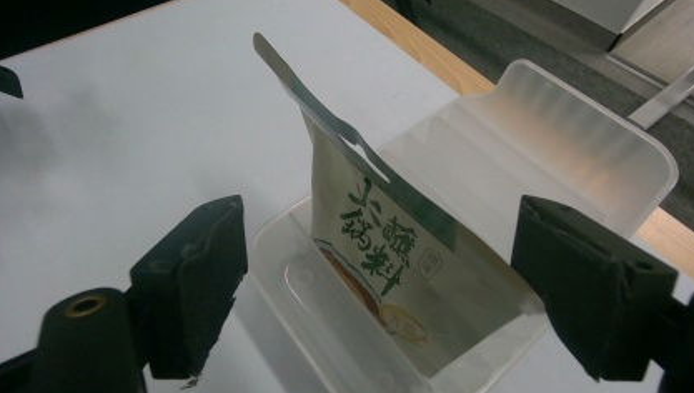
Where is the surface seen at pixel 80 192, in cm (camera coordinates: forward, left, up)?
(30.5, 22.5, 0.4)

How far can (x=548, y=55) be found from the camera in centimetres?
131.1

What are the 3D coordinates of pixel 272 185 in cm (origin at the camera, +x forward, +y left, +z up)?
(30.8, 6.4, 0.9)

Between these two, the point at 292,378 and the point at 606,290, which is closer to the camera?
the point at 606,290

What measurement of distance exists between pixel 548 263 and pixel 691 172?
1.38m

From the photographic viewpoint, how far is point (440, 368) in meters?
0.18

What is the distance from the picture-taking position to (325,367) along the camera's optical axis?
0.24 m

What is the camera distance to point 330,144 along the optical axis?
15.8cm

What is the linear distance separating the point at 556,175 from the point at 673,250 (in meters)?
0.15

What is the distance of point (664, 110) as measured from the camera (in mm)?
1135

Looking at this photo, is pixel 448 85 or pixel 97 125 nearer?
pixel 97 125

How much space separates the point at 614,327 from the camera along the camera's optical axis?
65 millimetres

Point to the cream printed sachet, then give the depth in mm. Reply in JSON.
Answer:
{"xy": [388, 272], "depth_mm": 174}

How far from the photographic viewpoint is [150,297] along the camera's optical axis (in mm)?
64

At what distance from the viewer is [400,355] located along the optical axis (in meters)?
0.19

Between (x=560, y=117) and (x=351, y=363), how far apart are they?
0.722ft

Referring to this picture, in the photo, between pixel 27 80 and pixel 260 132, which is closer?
pixel 260 132

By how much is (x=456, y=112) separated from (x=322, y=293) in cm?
16.8
